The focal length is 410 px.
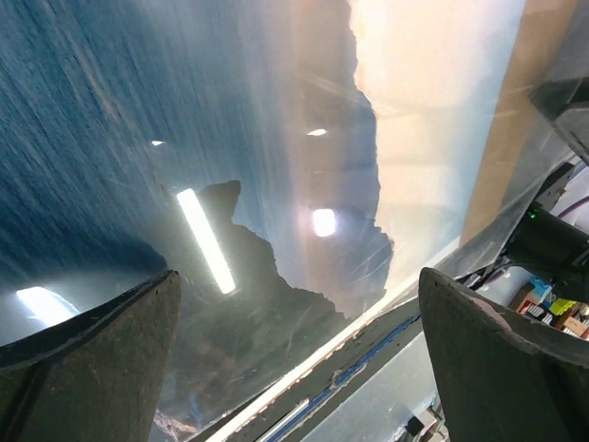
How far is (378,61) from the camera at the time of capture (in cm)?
16.1

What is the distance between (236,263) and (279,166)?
0.153 ft

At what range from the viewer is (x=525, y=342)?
78 millimetres

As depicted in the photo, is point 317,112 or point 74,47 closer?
point 74,47

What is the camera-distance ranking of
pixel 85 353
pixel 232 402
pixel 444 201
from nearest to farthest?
pixel 85 353 < pixel 232 402 < pixel 444 201

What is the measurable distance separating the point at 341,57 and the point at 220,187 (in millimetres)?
64

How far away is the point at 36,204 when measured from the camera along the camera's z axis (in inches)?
4.30

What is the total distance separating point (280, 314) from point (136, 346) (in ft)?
0.406

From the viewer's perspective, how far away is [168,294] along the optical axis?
133 millimetres

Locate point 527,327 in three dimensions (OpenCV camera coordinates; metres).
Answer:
(0.051, 0.023, 0.087)

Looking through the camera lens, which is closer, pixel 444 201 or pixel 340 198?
pixel 340 198

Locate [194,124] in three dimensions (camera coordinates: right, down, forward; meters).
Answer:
(-0.031, -0.029, 0.126)

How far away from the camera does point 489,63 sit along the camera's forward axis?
21.6cm

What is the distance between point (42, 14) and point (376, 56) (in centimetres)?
11.3

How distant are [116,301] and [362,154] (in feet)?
0.407

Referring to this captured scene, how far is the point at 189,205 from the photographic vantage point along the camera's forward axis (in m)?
0.142

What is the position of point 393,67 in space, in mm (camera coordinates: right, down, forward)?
(41, -63, 170)

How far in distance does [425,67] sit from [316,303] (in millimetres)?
141

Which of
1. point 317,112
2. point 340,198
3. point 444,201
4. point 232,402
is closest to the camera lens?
point 317,112

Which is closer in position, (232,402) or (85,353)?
(85,353)

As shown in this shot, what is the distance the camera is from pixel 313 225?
0.647 feet

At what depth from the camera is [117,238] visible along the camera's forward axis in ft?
0.429

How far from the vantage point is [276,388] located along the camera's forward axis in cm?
28.0
